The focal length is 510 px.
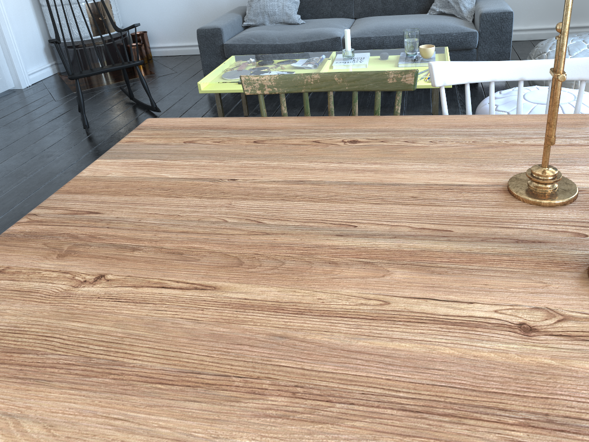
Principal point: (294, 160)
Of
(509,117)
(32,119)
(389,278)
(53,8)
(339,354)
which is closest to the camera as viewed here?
(339,354)

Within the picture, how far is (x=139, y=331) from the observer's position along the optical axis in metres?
0.68

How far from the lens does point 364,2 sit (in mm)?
4356

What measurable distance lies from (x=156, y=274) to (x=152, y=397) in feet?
0.78

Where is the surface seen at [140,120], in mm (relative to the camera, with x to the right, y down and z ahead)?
(-1108, -287, 3633)

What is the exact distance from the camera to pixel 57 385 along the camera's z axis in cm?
61

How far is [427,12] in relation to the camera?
4259 mm

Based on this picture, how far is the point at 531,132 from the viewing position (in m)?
1.11

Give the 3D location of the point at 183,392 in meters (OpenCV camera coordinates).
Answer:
(-0.13, 0.26, 0.58)

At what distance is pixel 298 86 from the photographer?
1.36 meters

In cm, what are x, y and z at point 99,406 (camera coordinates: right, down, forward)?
(-22, 28, 57)

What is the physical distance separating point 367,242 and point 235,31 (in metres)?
3.73

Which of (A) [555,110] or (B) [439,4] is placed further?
(B) [439,4]

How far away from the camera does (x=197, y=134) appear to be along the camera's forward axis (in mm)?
1303

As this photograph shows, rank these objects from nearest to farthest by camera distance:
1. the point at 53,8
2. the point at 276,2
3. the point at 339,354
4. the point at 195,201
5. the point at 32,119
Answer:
the point at 339,354 → the point at 195,201 → the point at 32,119 → the point at 276,2 → the point at 53,8

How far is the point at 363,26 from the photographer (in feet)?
12.9

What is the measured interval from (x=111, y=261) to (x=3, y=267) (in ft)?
0.62

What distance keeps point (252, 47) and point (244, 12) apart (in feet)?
2.38

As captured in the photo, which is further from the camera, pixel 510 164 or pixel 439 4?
pixel 439 4

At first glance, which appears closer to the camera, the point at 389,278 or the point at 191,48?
the point at 389,278

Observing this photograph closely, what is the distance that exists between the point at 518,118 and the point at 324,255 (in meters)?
0.67

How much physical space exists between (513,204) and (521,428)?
44 centimetres

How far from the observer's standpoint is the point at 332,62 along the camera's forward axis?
11413 mm
